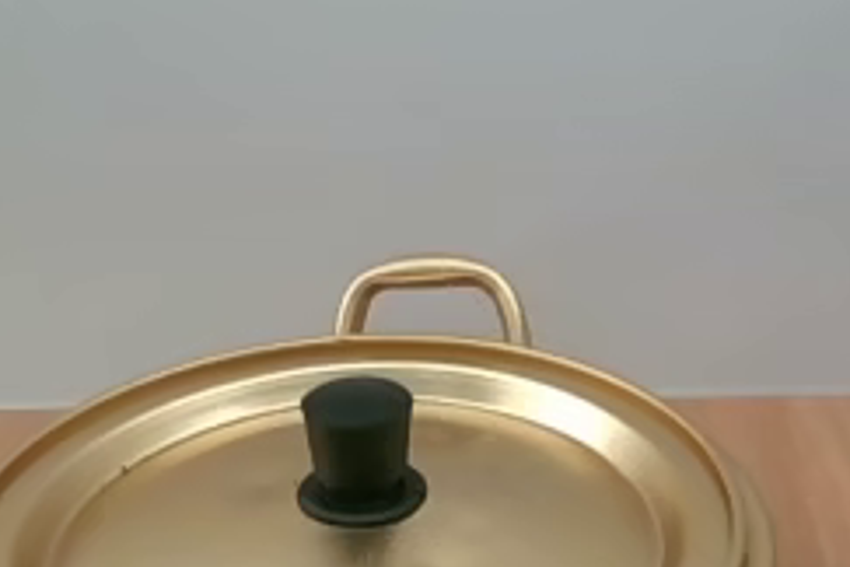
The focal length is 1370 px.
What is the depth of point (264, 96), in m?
0.447
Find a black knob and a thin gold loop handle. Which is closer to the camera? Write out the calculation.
Black knob: at (362, 484), depth ≈ 28.8 cm
Thin gold loop handle: at (438, 267), depth ≈ 39.2 cm
Compare the depths: 28.8 < 39.2
Closer to the camera: black knob
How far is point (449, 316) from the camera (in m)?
0.487
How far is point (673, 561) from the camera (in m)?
0.280
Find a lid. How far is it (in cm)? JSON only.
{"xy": [267, 547], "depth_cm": 28.3}
